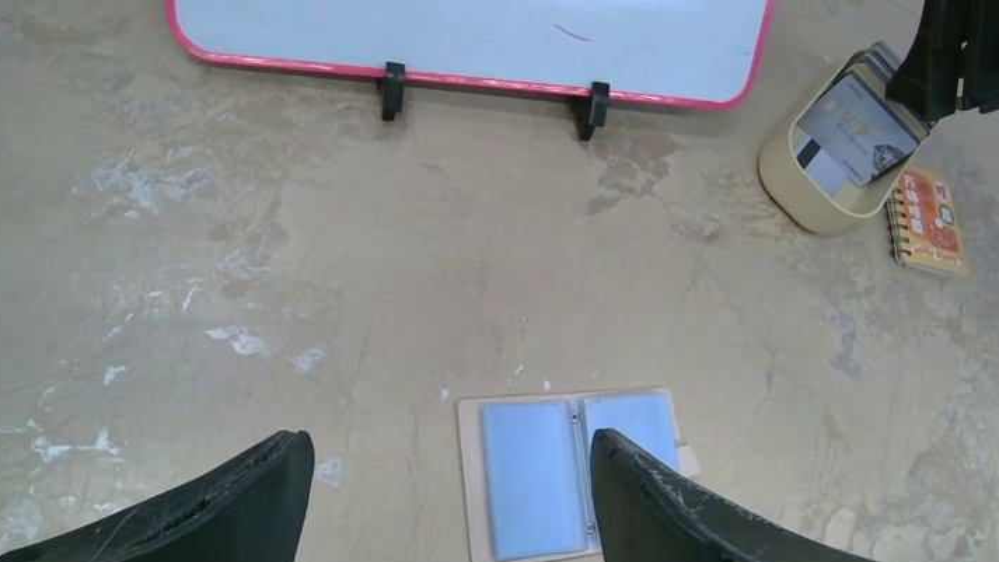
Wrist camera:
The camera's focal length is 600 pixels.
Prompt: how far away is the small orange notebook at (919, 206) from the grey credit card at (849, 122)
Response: 11.0 cm

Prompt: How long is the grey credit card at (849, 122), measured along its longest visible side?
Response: 8.6 cm

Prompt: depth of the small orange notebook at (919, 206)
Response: 55.0 cm

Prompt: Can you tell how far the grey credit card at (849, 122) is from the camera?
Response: 52.2 cm

